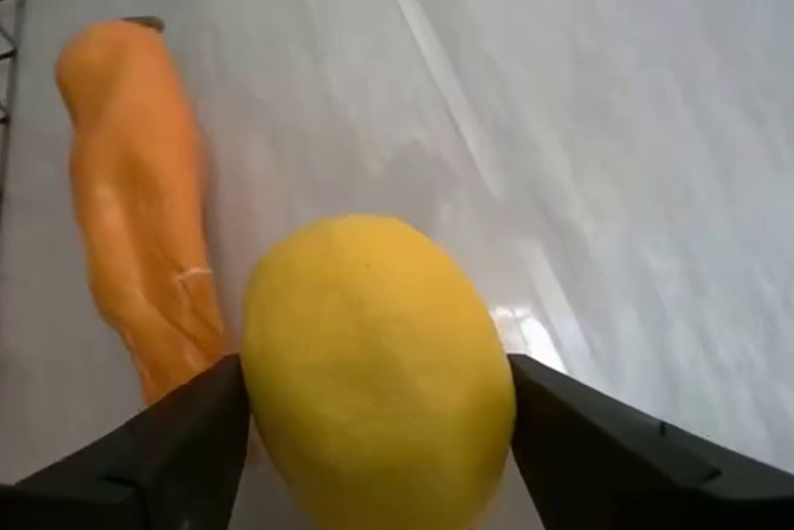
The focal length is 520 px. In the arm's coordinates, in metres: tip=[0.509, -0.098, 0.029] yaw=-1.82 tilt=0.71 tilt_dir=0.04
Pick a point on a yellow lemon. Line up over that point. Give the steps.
Yellow lemon: at (379, 377)
Spot straight below the gripper: (376, 379)
Gap right in the picture ≈ 0.004 m
Gap up in the picture ≈ -0.004 m
Picture right, in the arm's axes = (cos(yaw), sin(yaw)) = (cos(-1.82), sin(-1.82)) = (-0.247, -0.969)
Picture up, in the arm's axes = (-sin(yaw), cos(yaw)) = (0.969, -0.247)
Move = gap right × picture right + gap up × picture up = 0.004 × (-0.247, -0.969) + (-0.004) × (0.969, -0.247) = (-0.005, -0.003) m
Target = tip + move = (0.509, -0.098) + (-0.005, -0.003) = (0.504, -0.101) m
Length of the move = √((-0.005)² + (-0.003)²) = 0.006 m
Lined up before the move (within 0.02 m)? 0.006 < 0.02, so yes
